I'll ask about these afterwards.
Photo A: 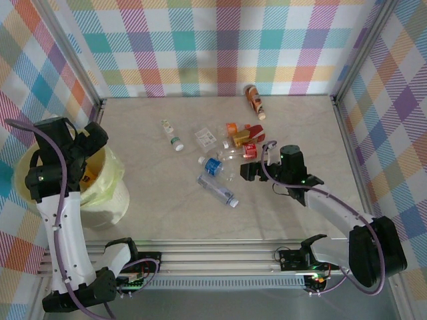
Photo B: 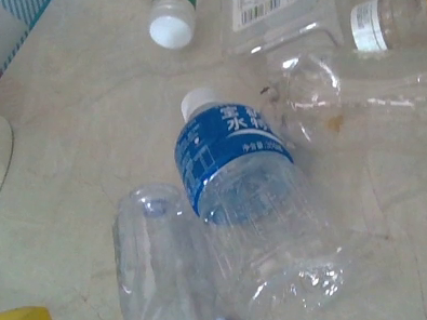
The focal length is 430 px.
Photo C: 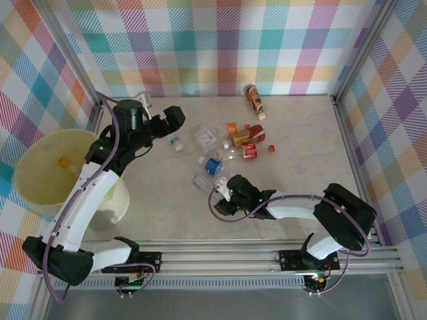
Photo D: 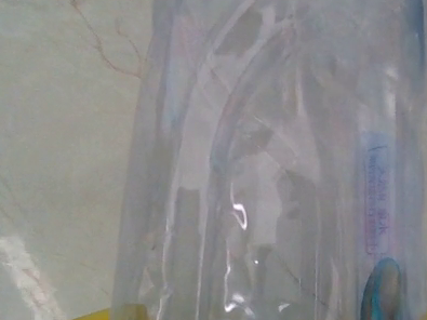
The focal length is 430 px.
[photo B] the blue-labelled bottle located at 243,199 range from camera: 9.4 inches
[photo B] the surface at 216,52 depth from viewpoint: 14.9 inches
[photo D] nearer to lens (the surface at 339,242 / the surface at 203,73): the surface at 339,242
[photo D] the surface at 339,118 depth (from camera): 5.2 inches
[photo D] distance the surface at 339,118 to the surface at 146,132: 2.5 inches
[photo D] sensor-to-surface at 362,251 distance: 4.6 inches
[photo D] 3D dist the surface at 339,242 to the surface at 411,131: 1.7 inches
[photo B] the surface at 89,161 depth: 16.6 inches
